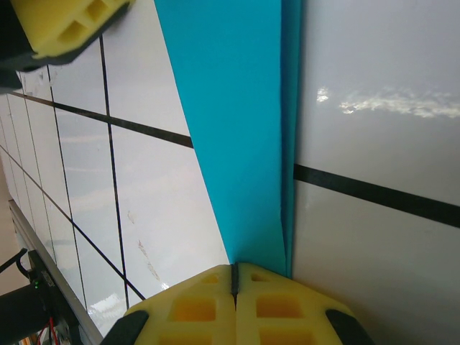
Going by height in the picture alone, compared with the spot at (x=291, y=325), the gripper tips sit higher.
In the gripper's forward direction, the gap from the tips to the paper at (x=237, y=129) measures 8 millimetres.
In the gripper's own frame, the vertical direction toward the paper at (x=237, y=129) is up.
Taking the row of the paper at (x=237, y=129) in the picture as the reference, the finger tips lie below it.
